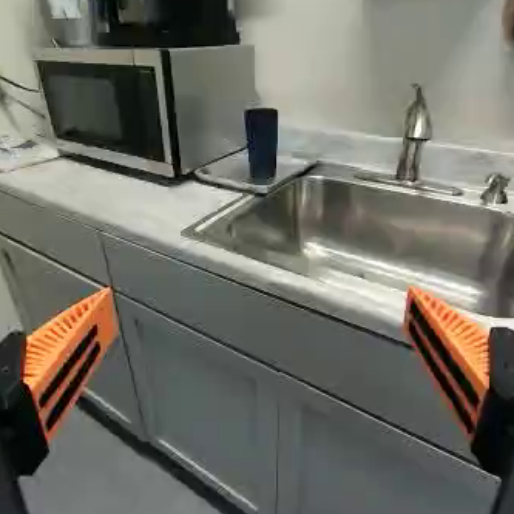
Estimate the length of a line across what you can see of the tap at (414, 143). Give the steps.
Actual size ≈ 20.1 cm
Edges: (408, 180), (423, 95)
Size in pixels = √((423 - 408)² + (180 - 95)²) = 86 px
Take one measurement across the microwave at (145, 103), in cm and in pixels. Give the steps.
Actual size ≈ 29.0 cm
Edges: (145, 50), (147, 172)
Size in pixels = √((147 - 145)² + (172 - 50)²) = 122 px
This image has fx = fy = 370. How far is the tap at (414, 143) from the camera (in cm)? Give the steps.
Distance from the camera = focal length · actual size / size in pixels = 370 · 20.1 / 86 = 86.5 cm
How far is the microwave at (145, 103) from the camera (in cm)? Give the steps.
Distance from the camera = focal length · actual size / size in pixels = 370 · 29.0 / 122 = 88.0 cm
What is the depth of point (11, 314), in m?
1.320
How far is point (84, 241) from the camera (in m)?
0.876
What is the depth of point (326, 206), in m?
1.013
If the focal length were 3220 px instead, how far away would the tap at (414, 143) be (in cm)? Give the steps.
Distance from the camera = focal length · actual size / size in pixels = 3220 · 20.1 / 86 = 752.6 cm
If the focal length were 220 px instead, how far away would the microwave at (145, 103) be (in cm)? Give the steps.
Distance from the camera = focal length · actual size / size in pixels = 220 · 29.0 / 122 = 52.3 cm
